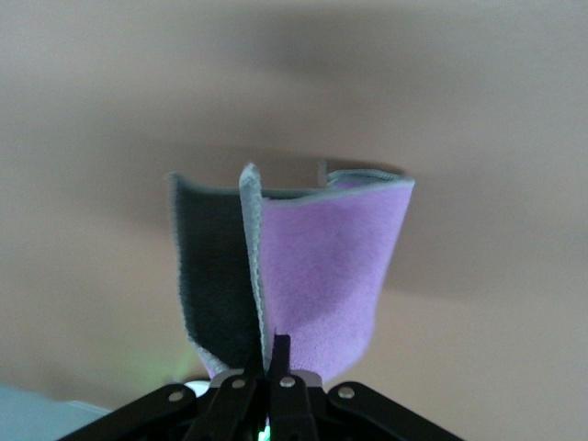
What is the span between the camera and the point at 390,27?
21.5 cm

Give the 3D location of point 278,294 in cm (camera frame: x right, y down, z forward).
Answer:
(-0.8, 3.4, 16.4)

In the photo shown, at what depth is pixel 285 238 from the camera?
0.552ft

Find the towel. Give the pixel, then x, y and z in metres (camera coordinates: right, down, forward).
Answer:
(303, 272), at (0.004, 0.025, 0.176)

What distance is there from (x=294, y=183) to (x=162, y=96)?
12.6cm

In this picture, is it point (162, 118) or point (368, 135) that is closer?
point (368, 135)

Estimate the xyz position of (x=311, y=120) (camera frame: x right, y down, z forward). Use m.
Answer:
(0.012, -0.075, 0.262)

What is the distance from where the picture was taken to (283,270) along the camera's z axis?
0.167 meters

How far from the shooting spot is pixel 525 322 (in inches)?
12.54

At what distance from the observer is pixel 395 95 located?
23.7 centimetres

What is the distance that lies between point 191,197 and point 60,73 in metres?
0.227

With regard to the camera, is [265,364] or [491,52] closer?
[265,364]

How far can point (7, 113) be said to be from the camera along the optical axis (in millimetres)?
330

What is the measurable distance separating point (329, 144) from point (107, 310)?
0.395 meters

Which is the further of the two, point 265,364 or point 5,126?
point 5,126

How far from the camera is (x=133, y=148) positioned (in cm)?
31.7

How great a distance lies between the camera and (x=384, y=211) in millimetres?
249
